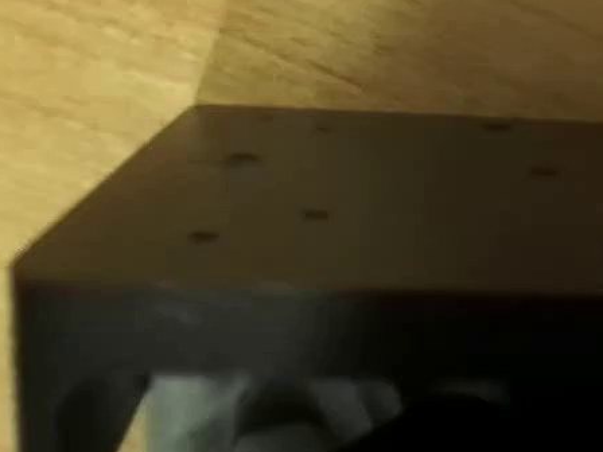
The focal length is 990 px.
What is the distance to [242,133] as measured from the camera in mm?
192

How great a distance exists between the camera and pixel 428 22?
22.3 cm

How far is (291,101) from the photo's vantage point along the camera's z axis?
0.229m

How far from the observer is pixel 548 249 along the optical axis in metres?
0.118

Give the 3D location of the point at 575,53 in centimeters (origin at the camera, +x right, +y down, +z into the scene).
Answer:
(6.4, -4.0, 22.3)

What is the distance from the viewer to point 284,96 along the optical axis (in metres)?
0.229

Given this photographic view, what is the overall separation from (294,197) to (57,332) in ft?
0.154

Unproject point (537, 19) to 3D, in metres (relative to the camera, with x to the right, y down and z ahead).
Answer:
(0.054, -0.048, 0.222)

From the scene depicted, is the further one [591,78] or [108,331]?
[591,78]

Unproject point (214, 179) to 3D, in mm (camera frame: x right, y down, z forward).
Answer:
(-13, -7, 154)

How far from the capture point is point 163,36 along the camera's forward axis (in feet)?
0.743

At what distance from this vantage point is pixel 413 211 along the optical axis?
0.445ft

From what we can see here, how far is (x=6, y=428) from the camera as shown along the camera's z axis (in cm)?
25.2

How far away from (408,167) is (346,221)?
3.9cm

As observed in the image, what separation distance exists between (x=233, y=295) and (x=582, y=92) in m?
0.148

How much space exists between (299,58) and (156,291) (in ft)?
0.433

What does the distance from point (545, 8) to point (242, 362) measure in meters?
0.147

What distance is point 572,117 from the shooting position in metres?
0.227
